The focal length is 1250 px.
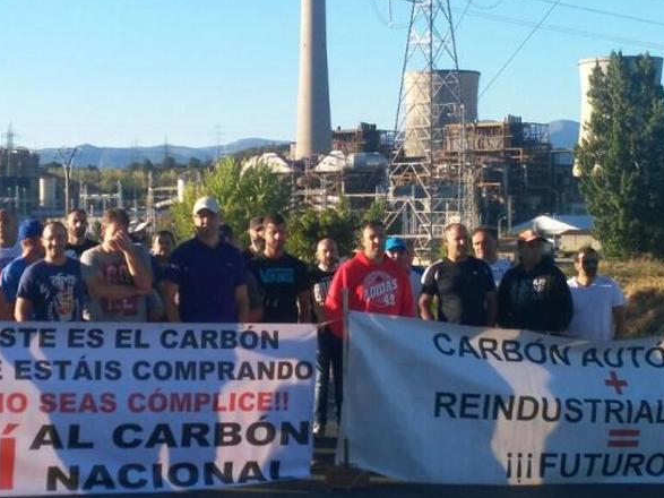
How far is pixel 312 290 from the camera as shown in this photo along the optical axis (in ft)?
34.7

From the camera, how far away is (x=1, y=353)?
299 inches

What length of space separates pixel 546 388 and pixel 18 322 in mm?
3490

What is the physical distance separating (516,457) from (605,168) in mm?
52515

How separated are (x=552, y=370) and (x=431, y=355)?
2.75ft

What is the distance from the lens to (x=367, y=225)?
9.77 metres

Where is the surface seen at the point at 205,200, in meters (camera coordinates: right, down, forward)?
(-0.93, -0.35, 9.14)

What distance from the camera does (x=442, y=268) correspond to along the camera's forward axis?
1013 cm

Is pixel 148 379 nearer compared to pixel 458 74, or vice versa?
pixel 148 379

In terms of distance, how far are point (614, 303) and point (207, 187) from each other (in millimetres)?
52053

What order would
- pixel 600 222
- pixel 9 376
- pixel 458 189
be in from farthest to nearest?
pixel 458 189
pixel 600 222
pixel 9 376

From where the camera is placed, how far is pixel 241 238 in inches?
2132

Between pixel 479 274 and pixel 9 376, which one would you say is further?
pixel 479 274

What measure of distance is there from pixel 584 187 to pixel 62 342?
5489cm

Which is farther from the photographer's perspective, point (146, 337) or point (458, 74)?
point (458, 74)

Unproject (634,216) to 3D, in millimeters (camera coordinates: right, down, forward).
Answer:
(13612, -1455, 57054)

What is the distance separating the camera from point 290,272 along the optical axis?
10292 millimetres

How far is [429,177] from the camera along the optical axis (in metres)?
72.6

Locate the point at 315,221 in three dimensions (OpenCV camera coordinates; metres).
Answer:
(-0.54, -0.88, 39.83)

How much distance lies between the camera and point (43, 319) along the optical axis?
8.89 m

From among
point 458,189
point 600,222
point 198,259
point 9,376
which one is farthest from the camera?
point 458,189

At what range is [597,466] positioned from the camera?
8.39 meters

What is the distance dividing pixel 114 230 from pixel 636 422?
3.96 metres
